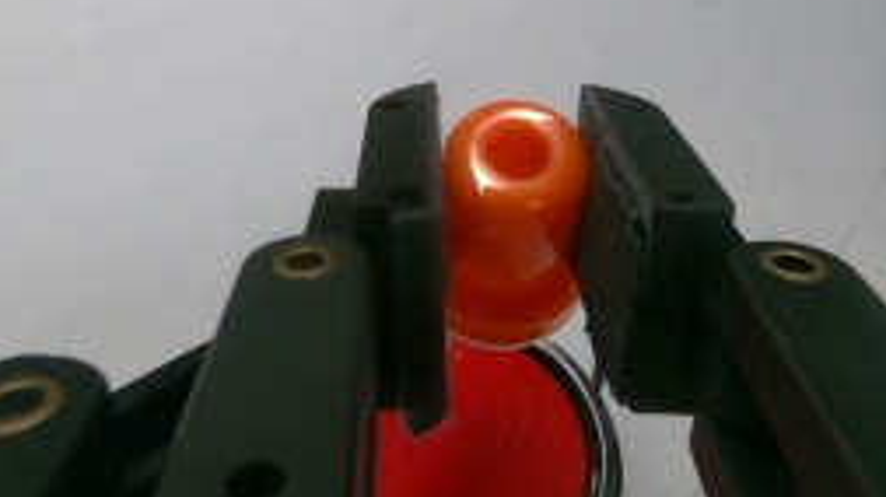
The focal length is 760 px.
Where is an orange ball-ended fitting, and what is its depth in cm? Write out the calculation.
Position in the image: (513, 148)
Edge pixels: (516, 103), (516, 344)
Span in pixels = 344 − 103 = 241 px
Physical span ≈ 3.3 cm
Distance = focal length × physical span ÷ span in pixels = 760 × 3.3 ÷ 241 = 10.4 cm
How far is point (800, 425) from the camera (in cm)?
5.9
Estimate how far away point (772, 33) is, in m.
0.278
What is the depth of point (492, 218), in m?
0.098
